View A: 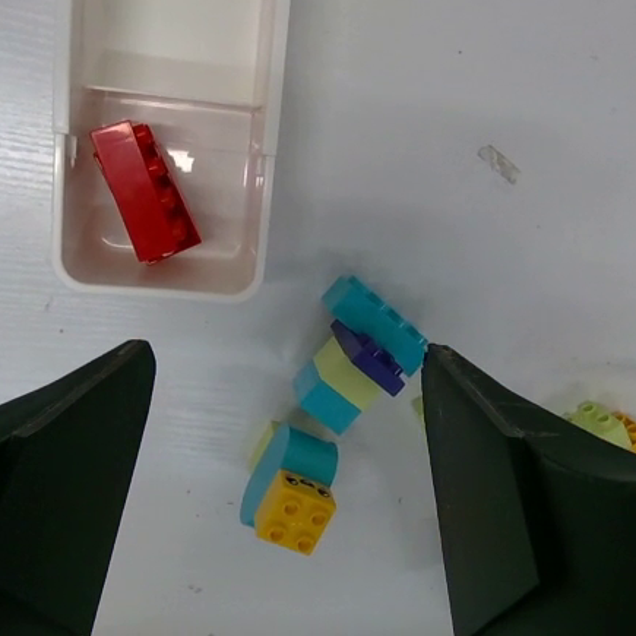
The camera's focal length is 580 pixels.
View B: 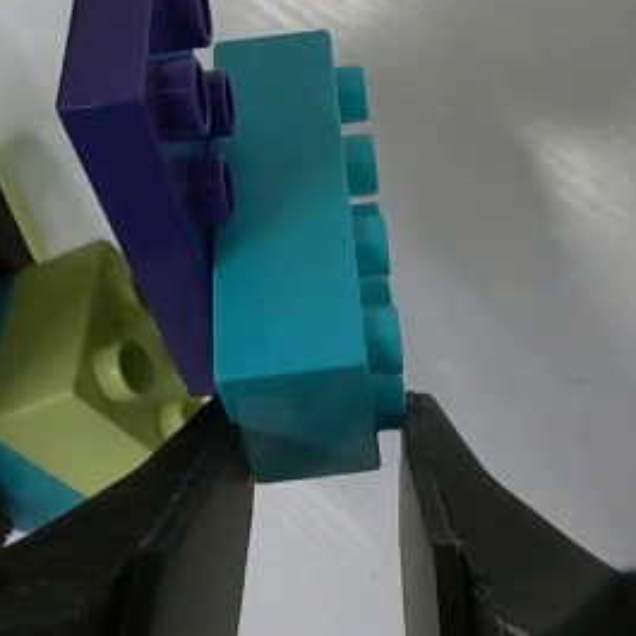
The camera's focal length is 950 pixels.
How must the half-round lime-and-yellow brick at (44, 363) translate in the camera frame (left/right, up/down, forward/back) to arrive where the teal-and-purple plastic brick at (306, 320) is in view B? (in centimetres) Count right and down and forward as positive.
[+4.1, -0.7, -2.3]
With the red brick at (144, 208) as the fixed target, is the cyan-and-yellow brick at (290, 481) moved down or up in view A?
up
